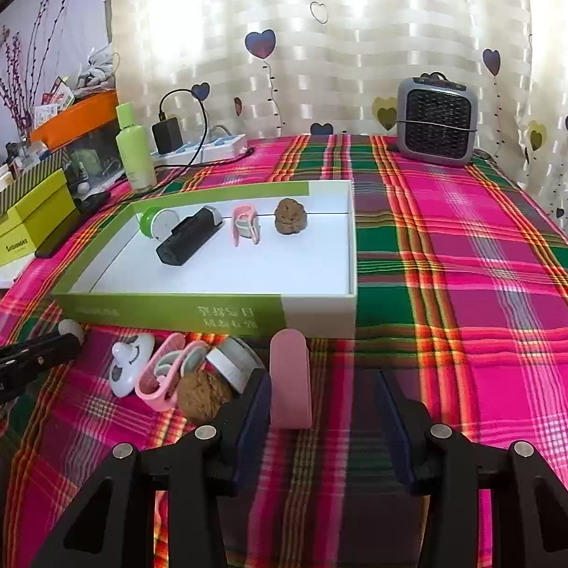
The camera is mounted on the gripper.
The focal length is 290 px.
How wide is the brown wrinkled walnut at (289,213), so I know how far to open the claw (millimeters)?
Best guess: 26 mm.
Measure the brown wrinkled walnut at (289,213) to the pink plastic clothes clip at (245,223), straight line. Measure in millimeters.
40 mm
